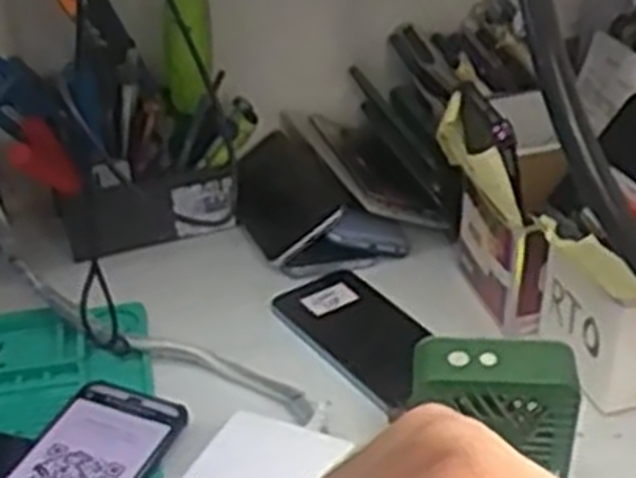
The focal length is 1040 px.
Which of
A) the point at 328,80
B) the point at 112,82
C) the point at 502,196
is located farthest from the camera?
the point at 328,80

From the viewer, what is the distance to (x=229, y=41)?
0.874 meters

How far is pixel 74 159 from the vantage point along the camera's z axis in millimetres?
836

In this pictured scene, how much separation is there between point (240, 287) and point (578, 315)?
27.2 cm

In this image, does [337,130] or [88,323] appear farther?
[337,130]

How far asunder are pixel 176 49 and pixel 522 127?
30.2cm

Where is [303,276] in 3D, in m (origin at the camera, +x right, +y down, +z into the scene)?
(-0.012, 0.030, 0.820)

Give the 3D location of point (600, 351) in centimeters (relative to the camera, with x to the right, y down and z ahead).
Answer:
(18.4, 7.3, 66.9)

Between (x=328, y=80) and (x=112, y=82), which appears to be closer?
(x=112, y=82)

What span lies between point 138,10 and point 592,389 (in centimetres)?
44.7

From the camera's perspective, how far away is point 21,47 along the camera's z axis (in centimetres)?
83.1

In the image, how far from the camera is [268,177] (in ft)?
3.116

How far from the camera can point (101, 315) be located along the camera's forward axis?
0.778 meters

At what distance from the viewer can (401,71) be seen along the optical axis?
951mm

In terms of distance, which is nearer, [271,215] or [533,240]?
[533,240]

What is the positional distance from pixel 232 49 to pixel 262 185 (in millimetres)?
133

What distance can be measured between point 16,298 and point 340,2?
1.166ft

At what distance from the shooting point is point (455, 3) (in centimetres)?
91.1

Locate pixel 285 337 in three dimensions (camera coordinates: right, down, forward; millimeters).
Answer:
(-24, 73, 767)

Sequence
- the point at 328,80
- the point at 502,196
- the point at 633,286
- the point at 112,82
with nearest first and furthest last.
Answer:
the point at 633,286
the point at 502,196
the point at 112,82
the point at 328,80

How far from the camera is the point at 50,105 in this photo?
2.714 feet

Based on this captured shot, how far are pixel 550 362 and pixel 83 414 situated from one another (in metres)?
0.301

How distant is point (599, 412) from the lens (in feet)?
2.239
